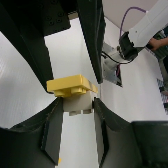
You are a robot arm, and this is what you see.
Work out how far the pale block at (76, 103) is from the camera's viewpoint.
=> 138 millimeters
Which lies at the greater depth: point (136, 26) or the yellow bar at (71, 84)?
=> point (136, 26)
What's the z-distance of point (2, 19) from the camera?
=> 112 millimeters
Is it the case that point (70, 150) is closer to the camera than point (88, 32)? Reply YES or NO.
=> NO
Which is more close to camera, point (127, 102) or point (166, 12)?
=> point (166, 12)
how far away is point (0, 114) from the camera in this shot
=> 284 millimeters
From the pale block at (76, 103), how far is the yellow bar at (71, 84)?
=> 31 millimeters
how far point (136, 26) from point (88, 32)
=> 366 millimeters
